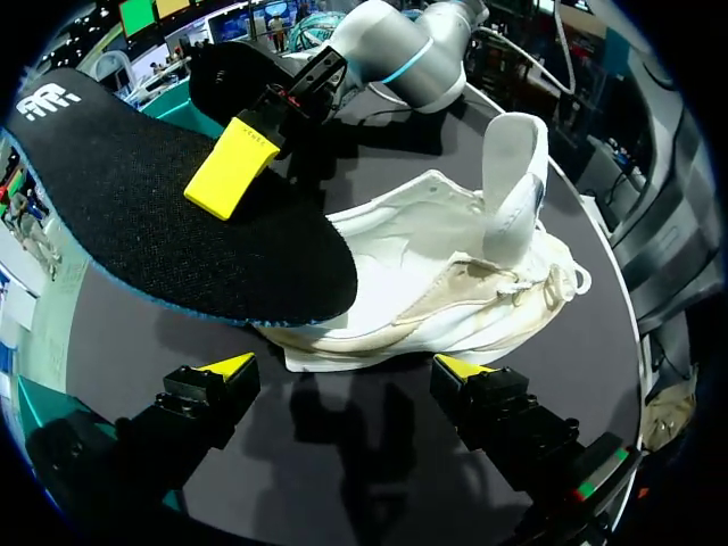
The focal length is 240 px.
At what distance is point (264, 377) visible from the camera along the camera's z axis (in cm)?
18.1

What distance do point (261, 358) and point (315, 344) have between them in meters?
0.101

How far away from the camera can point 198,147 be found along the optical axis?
3.11 inches

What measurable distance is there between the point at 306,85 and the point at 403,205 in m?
0.095

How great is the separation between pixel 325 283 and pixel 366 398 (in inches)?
4.59

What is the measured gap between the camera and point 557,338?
180 millimetres

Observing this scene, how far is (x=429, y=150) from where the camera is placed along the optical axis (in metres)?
0.324

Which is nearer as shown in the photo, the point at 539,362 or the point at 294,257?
the point at 294,257

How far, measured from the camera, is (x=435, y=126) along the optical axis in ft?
1.199

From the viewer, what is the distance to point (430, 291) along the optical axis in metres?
0.106

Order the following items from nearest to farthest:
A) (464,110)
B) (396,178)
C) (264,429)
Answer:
(264,429) < (396,178) < (464,110)

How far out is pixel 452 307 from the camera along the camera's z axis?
0.115m

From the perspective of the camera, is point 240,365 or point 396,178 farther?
point 396,178

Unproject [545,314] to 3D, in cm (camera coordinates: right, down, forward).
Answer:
(15.3, 3.4, 14.9)

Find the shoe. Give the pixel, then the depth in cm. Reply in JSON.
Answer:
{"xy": [455, 290], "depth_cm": 10.8}

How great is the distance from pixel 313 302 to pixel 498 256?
85 millimetres

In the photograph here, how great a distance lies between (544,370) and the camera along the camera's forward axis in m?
0.167

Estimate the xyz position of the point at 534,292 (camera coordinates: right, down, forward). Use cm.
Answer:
(13.4, 1.5, 14.5)
